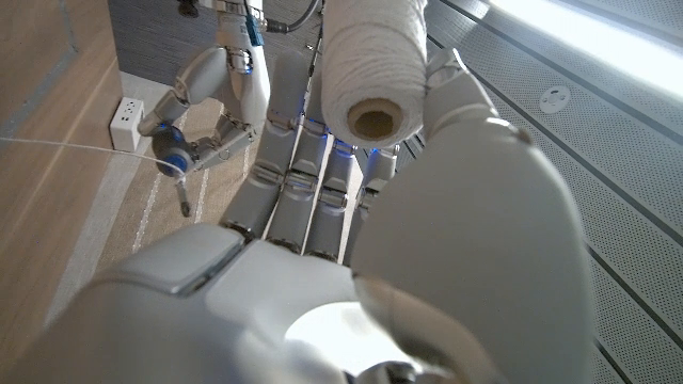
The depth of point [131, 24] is 1.00 m.
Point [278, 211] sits 0.10 m from the camera.
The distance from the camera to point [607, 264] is 0.79 m.
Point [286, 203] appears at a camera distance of 0.10 m.
